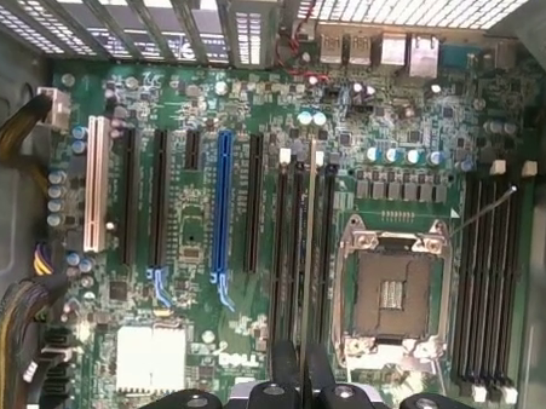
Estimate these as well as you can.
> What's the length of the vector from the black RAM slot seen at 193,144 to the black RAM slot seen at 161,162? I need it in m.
The direct distance between the black RAM slot seen at 193,144 and the black RAM slot seen at 161,162 works out to 0.023 meters.
